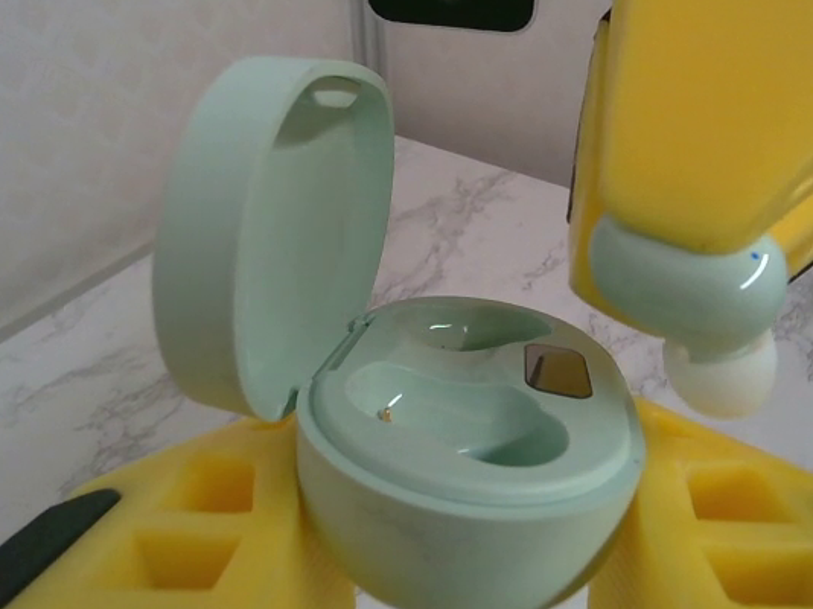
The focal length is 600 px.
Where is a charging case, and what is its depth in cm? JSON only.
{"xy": [494, 471], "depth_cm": 5.4}
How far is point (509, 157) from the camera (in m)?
0.83
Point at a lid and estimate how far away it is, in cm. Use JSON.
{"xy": [308, 125], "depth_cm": 7.5}
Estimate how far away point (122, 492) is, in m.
0.06
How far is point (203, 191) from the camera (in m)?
0.05
